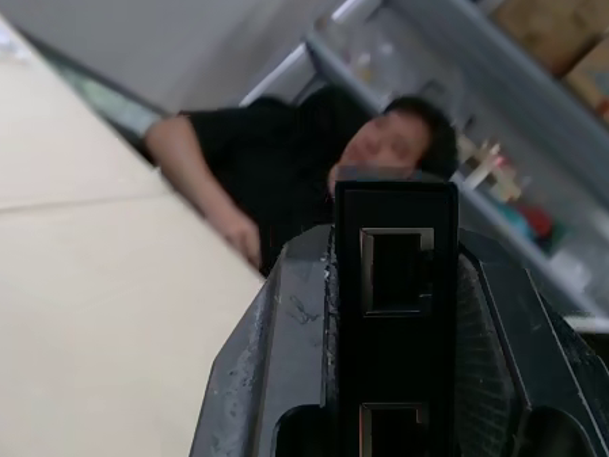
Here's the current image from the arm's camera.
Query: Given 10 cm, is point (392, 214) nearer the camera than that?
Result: yes
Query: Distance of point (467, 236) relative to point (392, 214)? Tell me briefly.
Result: Around 1.5 cm, point to point.
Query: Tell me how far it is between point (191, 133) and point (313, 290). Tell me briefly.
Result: The distance is about 93.8 cm.
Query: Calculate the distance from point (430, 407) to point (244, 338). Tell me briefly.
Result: 3.2 cm or so.
